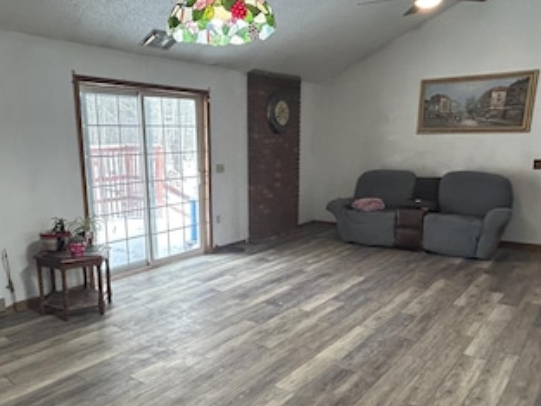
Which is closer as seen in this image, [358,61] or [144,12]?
[144,12]

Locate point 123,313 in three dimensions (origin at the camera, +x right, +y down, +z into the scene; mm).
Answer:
(-1254, 937, 3466)

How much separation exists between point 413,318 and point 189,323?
68.6 inches

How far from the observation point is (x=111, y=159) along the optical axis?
4.24 metres

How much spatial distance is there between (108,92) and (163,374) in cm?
286

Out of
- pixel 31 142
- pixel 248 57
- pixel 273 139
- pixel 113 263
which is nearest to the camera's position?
pixel 31 142

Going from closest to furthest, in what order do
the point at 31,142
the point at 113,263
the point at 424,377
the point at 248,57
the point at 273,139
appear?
the point at 424,377 < the point at 31,142 < the point at 113,263 < the point at 248,57 < the point at 273,139

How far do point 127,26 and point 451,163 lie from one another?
14.6ft

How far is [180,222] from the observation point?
5180mm

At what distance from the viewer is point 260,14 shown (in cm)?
214

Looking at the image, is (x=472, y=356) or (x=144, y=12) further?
(x=144, y=12)

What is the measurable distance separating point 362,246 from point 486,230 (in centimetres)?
139

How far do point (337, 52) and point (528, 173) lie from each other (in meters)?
2.75

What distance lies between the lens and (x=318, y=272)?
15.6ft

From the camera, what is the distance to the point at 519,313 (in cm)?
371

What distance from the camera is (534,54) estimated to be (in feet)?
18.7

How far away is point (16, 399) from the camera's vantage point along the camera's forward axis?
2169mm

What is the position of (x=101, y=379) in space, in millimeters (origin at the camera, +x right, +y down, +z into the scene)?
(-1038, 1074, 2444)

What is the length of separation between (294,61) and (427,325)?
3.87 metres

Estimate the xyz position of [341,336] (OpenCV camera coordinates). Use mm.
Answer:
(475, 971, 3185)

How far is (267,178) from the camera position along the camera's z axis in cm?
637

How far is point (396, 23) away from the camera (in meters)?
6.00

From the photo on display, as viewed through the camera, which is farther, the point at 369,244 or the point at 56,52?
the point at 369,244
